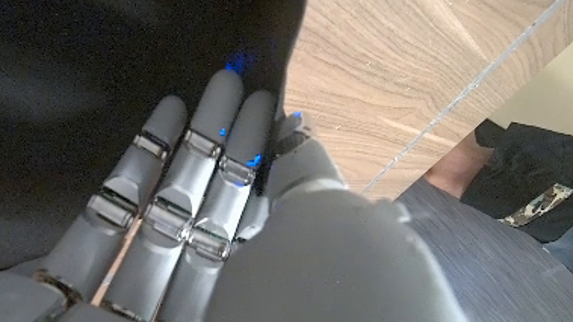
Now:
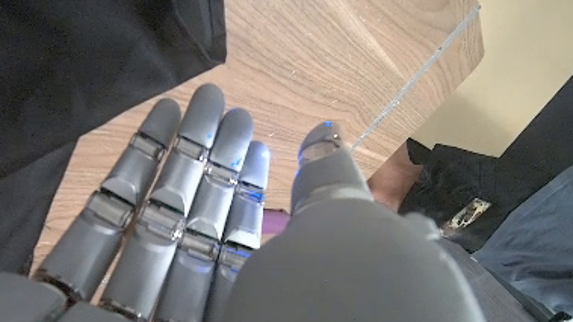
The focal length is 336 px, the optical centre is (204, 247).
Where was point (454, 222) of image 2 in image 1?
[528, 210]
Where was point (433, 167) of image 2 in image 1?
[506, 148]
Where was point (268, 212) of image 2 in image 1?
hidden
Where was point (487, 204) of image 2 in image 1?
[570, 191]
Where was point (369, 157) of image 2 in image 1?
[437, 144]
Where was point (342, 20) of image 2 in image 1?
[427, 6]
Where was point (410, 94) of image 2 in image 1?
[491, 75]
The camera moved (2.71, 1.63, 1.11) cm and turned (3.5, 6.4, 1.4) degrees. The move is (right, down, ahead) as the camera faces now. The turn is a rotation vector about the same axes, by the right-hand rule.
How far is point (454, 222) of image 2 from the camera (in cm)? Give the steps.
Same point in image 1: (528, 210)
Lens distortion: small
With the camera's turn undone = (528, 210) rotated by (-3.5, -6.4, -1.4) degrees = (460, 226)
Shift in x = 460 - 454 = 6 px, too small to triangulate
Depth ≈ 102.1 cm
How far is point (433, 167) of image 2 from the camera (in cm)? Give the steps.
Same point in image 1: (506, 148)
Lens distortion: small, but non-square pixels can throw off triangulation
Depth ≈ 106.6 cm
